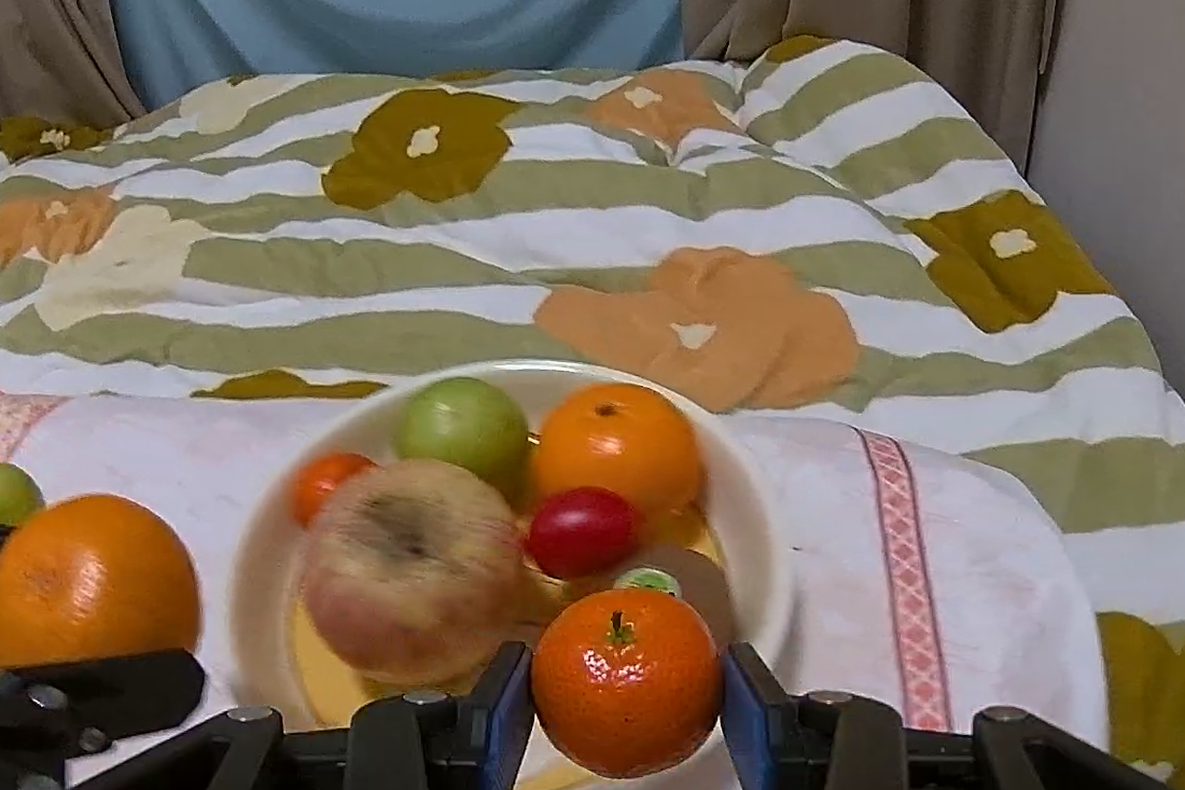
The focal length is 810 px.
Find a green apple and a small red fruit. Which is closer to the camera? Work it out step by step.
Green apple: at (461, 434), depth ≈ 29.5 cm
Small red fruit: at (583, 531), depth ≈ 25.4 cm
Comparison: 25.4 < 29.5
Closer to the camera: small red fruit
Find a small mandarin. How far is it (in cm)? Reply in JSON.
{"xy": [626, 682], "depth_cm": 12.6}
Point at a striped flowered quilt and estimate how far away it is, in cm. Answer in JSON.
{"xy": [437, 240], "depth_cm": 81.9}
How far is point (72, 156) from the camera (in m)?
1.10
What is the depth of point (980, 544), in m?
0.30
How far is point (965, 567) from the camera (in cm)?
29.6
